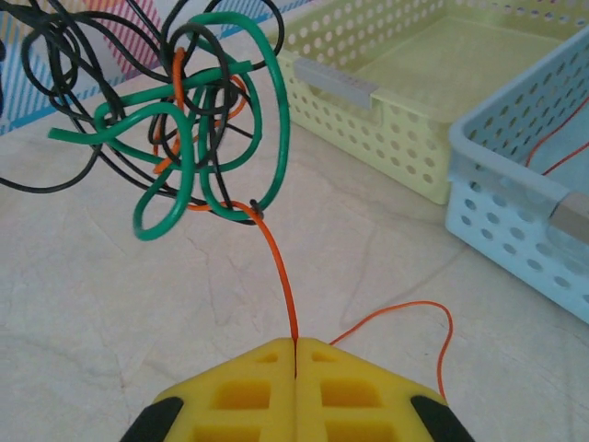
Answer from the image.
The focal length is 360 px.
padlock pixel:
not found
